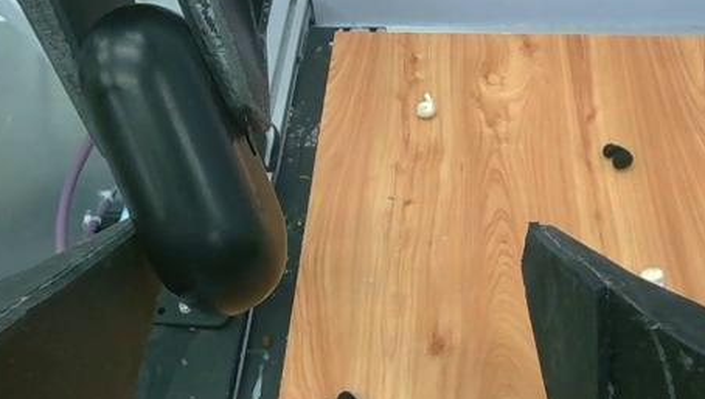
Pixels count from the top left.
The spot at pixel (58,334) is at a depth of 0.10 meters.
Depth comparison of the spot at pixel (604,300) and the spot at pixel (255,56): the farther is the spot at pixel (255,56).
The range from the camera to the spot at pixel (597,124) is 0.62 meters.
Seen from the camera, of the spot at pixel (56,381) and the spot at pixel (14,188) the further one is the spot at pixel (14,188).
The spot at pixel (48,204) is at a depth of 0.62 meters.
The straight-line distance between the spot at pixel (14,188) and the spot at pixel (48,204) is 0.04 meters.
